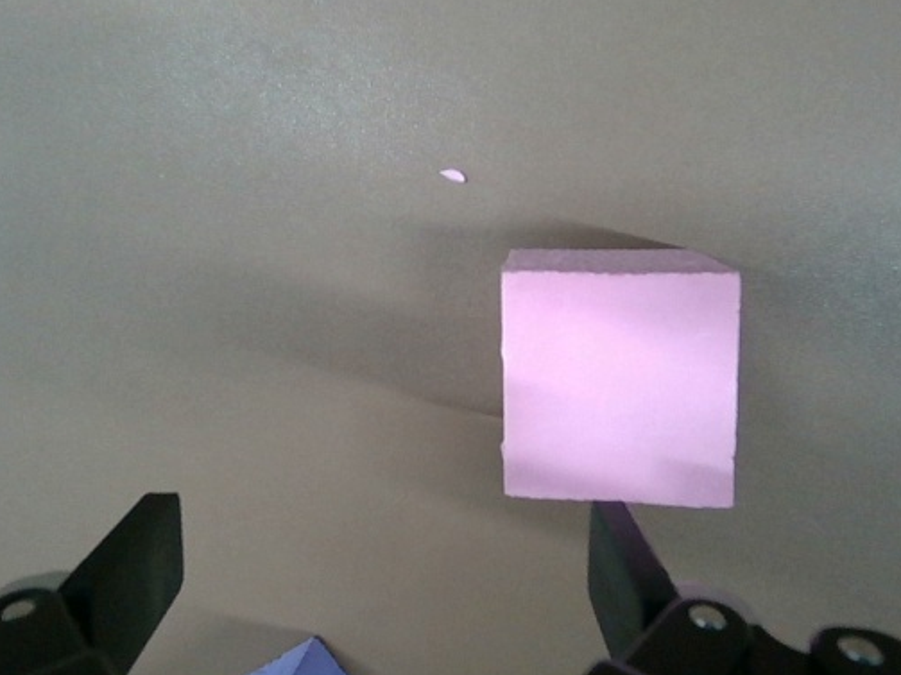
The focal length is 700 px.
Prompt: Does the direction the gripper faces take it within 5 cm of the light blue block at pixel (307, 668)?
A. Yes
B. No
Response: B. No

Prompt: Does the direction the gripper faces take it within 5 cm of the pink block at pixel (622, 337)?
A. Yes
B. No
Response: B. No

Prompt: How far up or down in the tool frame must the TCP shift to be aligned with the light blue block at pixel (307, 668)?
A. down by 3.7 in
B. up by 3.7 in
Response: A. down by 3.7 in

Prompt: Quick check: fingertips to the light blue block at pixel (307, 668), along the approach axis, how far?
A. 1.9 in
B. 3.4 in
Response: B. 3.4 in

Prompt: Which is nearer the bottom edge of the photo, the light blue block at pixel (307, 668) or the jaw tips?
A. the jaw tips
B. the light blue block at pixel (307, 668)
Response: B. the light blue block at pixel (307, 668)

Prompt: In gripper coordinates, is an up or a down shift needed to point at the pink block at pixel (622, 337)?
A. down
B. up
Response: B. up

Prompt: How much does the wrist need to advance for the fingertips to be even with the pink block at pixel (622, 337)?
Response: 0.7 in

